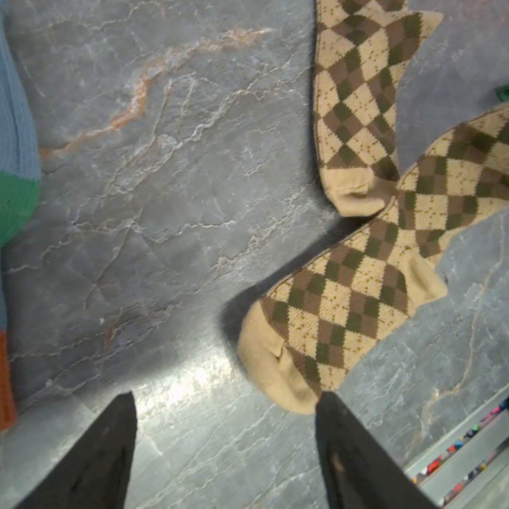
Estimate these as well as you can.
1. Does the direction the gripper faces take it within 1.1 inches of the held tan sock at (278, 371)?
no
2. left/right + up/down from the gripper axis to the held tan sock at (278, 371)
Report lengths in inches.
You'd move 1.3 inches right and 1.8 inches down.
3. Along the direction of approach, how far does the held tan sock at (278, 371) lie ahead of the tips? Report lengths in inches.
Around 2.2 inches forward.
